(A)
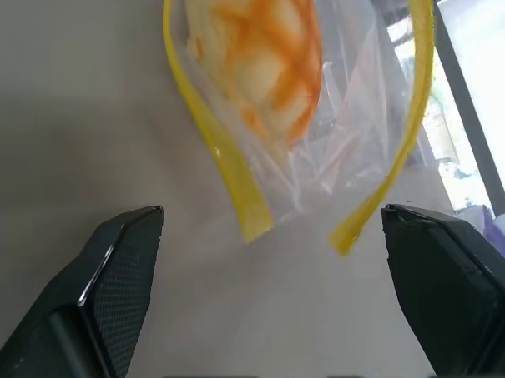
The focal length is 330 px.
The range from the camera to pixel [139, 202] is 10.4 cm.
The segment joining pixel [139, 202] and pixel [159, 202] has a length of 0.7 cm.
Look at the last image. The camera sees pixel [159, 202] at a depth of 11.0 cm.
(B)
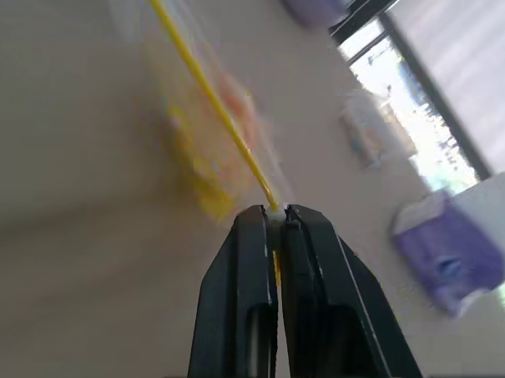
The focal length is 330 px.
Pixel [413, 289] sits 34.9 cm from the camera.
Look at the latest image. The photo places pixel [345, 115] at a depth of 43.3 cm.
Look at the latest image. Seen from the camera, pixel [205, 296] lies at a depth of 6.5 cm.
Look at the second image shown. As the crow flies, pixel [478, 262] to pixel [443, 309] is 7.0 cm.
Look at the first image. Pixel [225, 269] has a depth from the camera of 12.3 cm.
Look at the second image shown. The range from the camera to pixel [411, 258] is 35.9 cm.
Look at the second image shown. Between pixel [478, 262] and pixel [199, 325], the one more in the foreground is pixel [199, 325].
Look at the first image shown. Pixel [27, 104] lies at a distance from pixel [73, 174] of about 2.2 cm.
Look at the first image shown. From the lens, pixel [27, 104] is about 8.7 cm away.
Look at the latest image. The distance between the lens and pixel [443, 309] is 37.1 cm.
